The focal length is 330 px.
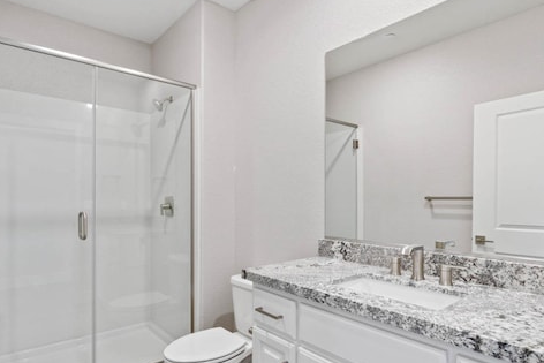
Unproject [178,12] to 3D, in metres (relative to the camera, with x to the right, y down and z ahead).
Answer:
(-0.72, -1.28, 2.57)

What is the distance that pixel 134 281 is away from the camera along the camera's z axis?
2.48 metres

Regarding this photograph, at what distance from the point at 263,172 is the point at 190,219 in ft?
2.12

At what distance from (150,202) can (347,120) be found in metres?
1.56

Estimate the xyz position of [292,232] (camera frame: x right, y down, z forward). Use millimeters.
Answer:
(119, 314, 2048)

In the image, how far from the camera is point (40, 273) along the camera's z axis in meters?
2.28

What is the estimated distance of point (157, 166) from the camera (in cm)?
251

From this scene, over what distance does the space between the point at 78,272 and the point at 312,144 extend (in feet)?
6.31

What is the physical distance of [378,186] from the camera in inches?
67.0

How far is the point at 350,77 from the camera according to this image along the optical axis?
1804mm

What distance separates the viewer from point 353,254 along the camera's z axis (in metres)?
1.70

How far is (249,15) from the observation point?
7.99ft

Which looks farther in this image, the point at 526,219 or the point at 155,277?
the point at 155,277

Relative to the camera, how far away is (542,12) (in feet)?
4.09

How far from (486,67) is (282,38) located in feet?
3.88

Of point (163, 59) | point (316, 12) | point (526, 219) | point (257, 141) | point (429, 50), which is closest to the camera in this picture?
point (526, 219)

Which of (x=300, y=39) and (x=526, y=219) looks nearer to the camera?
(x=526, y=219)

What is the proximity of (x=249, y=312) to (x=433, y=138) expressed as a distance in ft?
4.49

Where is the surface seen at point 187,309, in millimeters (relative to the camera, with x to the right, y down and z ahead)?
(-621, 937, 2362)

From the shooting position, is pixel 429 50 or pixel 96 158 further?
pixel 96 158

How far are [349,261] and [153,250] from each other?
5.14ft

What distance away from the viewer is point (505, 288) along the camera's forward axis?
1.24 meters

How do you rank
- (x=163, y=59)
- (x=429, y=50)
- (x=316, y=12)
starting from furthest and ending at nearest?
(x=163, y=59) → (x=316, y=12) → (x=429, y=50)
